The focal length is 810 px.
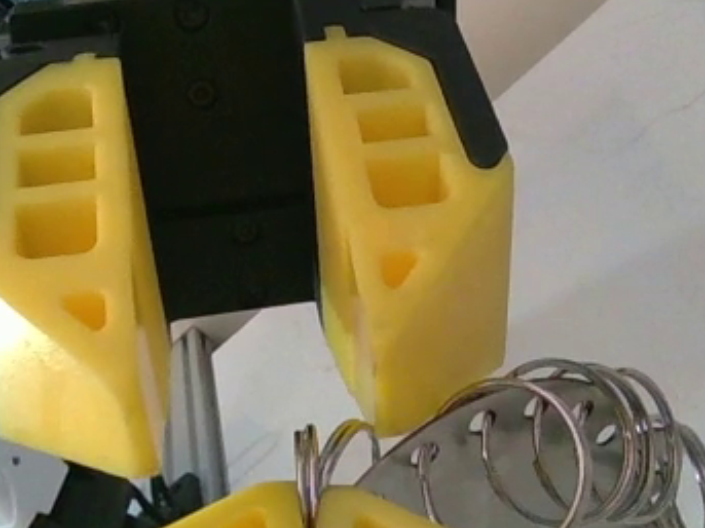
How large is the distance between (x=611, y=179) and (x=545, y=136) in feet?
0.322

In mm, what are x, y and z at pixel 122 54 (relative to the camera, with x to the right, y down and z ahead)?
(-41, -38, 142)

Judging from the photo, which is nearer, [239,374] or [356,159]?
[356,159]

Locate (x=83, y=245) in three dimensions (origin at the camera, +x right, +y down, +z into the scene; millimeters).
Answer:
(-37, -3, 108)

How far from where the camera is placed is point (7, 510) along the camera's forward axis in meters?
0.480

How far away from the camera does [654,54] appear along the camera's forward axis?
62.7 centimetres

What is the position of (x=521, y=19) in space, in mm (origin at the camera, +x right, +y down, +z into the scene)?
(161, -236, 778)

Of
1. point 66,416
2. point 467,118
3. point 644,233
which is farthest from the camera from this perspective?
point 644,233

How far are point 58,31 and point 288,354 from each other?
586mm

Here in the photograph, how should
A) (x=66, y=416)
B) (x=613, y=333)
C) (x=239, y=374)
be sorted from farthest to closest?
(x=239, y=374) > (x=613, y=333) > (x=66, y=416)

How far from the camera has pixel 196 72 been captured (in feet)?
0.480

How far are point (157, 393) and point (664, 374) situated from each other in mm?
393

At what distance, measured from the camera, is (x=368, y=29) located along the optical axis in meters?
0.134

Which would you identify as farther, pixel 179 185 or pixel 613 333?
pixel 613 333

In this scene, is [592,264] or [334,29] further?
[592,264]

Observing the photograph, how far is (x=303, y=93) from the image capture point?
0.499 ft

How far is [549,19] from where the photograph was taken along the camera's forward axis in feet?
2.577

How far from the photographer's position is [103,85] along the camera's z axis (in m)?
0.123

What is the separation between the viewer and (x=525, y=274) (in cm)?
57.2

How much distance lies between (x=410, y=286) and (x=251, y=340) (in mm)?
681

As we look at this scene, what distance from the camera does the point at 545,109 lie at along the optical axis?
67.9cm

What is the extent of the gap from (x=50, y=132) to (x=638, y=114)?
54.5cm

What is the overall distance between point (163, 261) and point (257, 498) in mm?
87
